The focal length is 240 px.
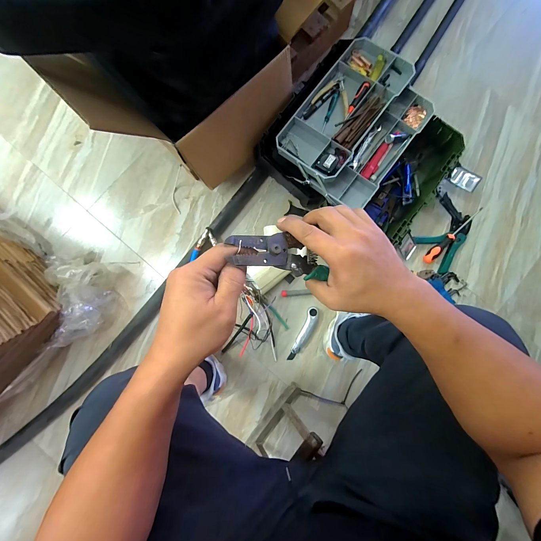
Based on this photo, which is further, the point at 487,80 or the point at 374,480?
the point at 487,80

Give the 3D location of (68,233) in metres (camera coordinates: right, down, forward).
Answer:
(-0.650, -0.118, 0.787)

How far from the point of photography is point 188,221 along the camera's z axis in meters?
0.781

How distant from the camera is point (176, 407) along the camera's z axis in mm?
241

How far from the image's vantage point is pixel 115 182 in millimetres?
801

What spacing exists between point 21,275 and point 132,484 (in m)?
0.726

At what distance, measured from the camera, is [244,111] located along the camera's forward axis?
1.954 ft

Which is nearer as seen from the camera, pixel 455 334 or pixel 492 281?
pixel 455 334

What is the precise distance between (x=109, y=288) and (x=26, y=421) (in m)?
0.486

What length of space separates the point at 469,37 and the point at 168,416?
4.832 feet

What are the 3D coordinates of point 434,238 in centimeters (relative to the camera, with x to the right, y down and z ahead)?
(53.2, -10.4, 79.3)

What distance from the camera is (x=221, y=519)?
1.005ft

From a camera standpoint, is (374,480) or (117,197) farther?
(117,197)

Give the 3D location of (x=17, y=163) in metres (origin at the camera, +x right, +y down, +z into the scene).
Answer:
(-0.828, -0.349, 0.798)

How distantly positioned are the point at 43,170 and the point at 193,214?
0.518 meters

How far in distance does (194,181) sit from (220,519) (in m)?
0.789

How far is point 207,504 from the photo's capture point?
0.309 metres

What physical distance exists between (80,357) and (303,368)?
0.687 metres

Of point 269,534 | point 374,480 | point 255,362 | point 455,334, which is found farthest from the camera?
point 255,362

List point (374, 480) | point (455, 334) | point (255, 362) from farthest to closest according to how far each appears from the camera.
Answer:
point (255, 362) > point (374, 480) > point (455, 334)

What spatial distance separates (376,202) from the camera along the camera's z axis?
784 millimetres

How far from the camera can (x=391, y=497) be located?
0.323m

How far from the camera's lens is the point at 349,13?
0.814 m
